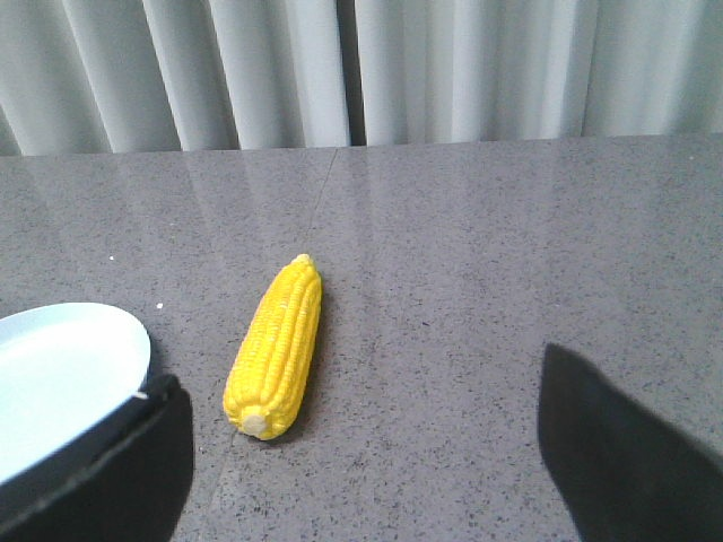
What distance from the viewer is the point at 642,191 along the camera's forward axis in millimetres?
587

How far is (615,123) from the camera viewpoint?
716 mm

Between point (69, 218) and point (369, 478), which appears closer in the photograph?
point (369, 478)

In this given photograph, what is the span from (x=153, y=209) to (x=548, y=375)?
23.68 inches

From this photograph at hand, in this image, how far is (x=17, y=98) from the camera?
781 mm

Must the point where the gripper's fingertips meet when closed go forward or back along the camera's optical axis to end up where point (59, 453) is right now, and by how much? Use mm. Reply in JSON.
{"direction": "back", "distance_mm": 32}

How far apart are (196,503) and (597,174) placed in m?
0.53

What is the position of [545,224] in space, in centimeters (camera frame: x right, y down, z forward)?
(18.4, -3.3, 55.0)

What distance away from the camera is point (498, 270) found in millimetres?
492

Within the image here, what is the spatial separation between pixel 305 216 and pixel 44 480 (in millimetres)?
532

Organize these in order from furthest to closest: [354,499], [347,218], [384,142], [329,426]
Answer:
[384,142] → [347,218] → [329,426] → [354,499]

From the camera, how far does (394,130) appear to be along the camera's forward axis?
0.75m

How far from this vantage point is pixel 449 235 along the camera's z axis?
21.52 inches

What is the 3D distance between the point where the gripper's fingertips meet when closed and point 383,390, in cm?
27.9

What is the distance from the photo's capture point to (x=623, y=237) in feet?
1.70

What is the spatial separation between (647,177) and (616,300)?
23.1 cm

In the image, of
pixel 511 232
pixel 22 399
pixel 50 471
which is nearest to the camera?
pixel 50 471

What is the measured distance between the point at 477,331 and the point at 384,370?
0.08 m

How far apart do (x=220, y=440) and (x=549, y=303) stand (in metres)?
0.27

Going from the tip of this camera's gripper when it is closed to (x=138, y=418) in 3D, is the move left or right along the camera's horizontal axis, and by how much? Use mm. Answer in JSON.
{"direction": "left", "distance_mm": 40}

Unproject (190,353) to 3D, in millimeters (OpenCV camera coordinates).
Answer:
(-131, 75, 435)

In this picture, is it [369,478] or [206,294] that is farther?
[206,294]

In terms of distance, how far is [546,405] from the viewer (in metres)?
0.11

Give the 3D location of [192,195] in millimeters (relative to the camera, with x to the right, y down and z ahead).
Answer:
(-196, -74, 662)

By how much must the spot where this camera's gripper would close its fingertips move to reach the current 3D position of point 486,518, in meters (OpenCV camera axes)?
(0.067, 0.111, 0.190)

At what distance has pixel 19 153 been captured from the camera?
83.0cm

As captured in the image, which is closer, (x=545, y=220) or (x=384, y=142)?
(x=545, y=220)
